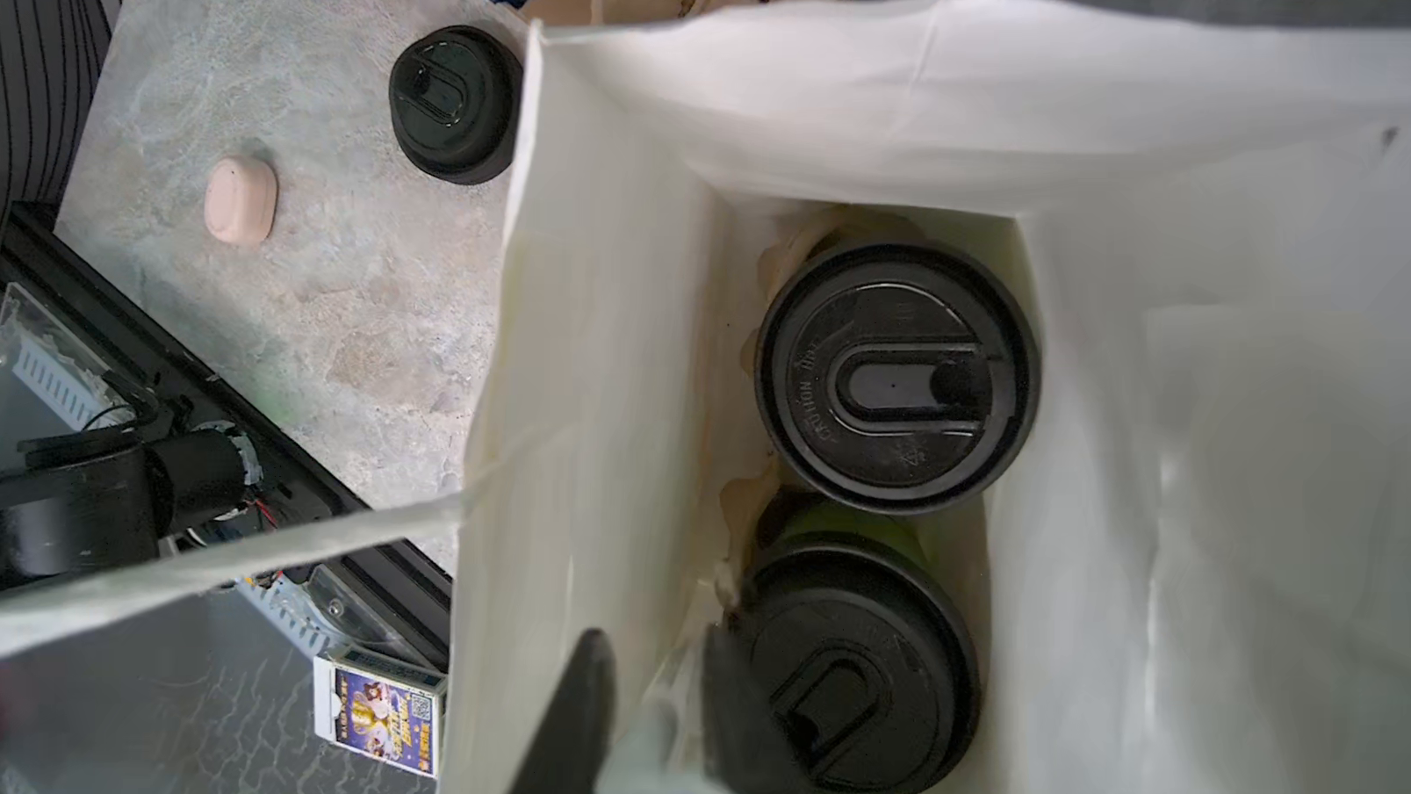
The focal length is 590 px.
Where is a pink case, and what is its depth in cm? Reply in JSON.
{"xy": [241, 198], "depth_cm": 41.6}
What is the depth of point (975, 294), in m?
0.179
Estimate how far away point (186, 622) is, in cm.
48.7
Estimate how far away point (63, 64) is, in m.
0.502
